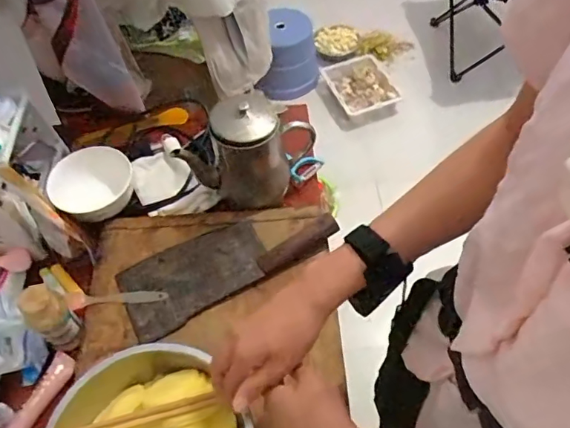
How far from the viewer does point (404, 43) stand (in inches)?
88.40

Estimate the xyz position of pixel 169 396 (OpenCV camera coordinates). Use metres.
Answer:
(-0.126, 0.198, 0.525)

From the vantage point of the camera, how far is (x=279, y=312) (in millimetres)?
443

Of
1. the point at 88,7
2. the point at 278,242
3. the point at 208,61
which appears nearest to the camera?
the point at 278,242

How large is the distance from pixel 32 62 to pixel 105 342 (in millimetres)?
518

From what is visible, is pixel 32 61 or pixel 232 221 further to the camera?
pixel 32 61

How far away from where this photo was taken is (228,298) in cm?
65.6

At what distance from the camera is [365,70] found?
205.7cm

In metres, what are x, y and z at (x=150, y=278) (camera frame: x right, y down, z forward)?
(-0.189, 0.090, 0.677)

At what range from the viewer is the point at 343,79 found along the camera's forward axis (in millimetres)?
2014

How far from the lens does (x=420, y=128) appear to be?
196.5cm

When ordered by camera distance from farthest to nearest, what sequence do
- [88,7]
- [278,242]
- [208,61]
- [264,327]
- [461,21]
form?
[461,21]
[208,61]
[88,7]
[278,242]
[264,327]

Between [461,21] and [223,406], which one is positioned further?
[461,21]

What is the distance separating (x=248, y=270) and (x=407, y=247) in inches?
11.05

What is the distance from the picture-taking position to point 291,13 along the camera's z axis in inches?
79.78

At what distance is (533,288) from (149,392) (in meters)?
0.44

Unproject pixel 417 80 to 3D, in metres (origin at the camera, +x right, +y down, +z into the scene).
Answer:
(0.562, -0.566, 2.070)

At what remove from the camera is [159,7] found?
1.08 meters

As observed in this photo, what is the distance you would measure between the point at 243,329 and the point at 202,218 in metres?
0.32

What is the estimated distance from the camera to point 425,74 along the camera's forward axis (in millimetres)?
2130

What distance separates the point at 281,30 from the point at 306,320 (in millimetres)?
1701

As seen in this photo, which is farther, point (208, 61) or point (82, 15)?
point (208, 61)

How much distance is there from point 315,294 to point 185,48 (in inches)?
44.32
